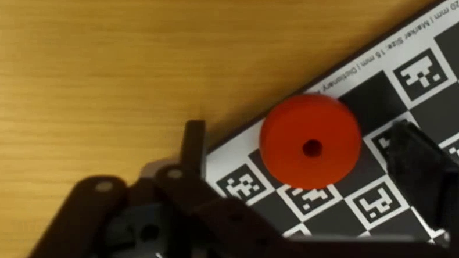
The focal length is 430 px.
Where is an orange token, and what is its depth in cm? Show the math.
Location: (310, 133)
Opposite edges: (259, 141), (360, 141)
Apparent size = 360 - 259 = 101 px
Actual size: about 3.6 cm
Distance from the camera = focal length * actual size / apparent size = 430 * 3.6 / 101 = 15.3 cm
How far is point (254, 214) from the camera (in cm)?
9.5
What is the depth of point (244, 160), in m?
0.167
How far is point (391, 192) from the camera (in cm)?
17.2
